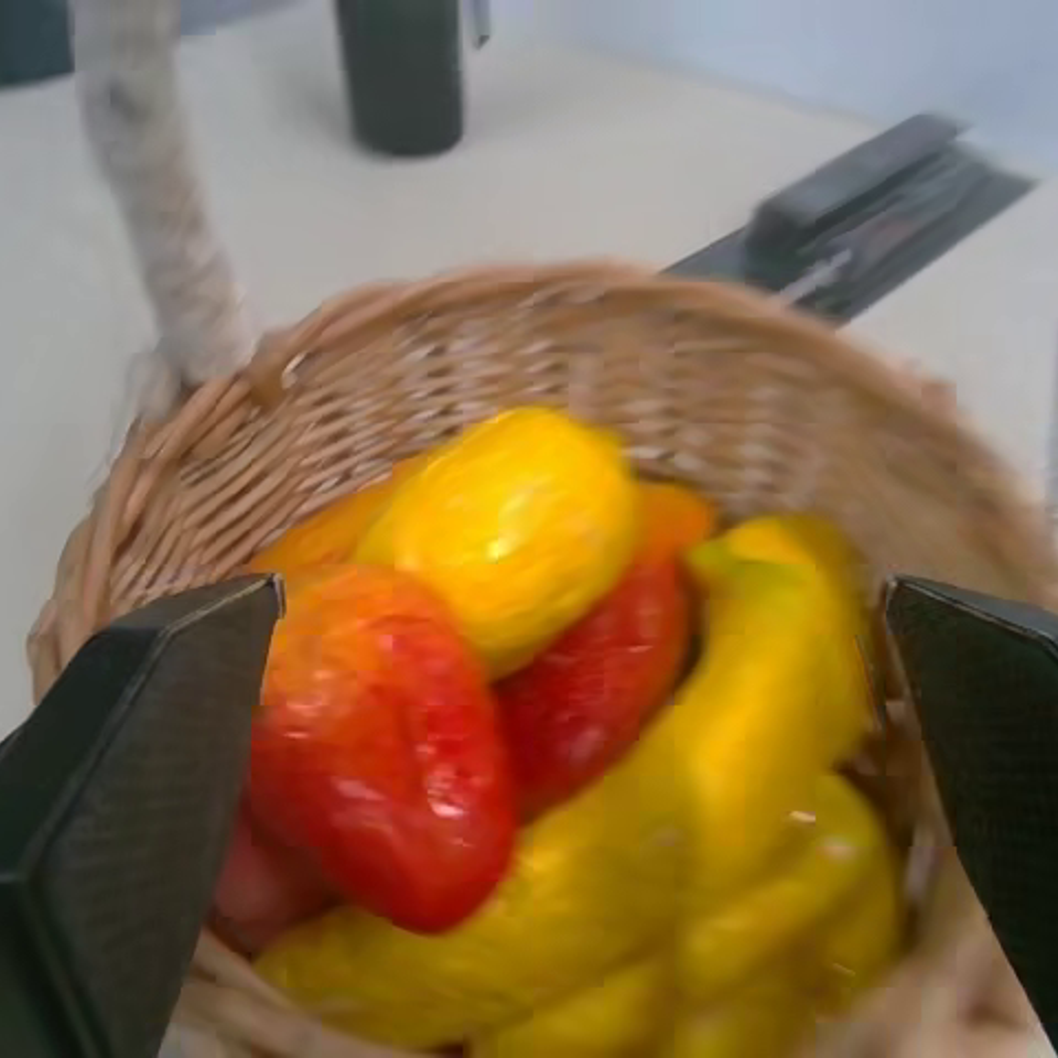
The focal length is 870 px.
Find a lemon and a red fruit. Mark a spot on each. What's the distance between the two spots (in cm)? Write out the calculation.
Lemon: at (501, 519), depth ≈ 18.6 cm
Red fruit: at (382, 752), depth ≈ 15.0 cm
Offset in the image plane ≈ 4.5 cm
Depth offset = 18.6 - 15.0 = 3.6 cm
Distance = sqrt(offset in the image plane^2 + depth offset^2) = sqrt(4.5^2 + 3.6^2) = 5.8 cm
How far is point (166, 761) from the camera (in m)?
0.071
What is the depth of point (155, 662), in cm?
7.1
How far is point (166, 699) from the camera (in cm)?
7.2
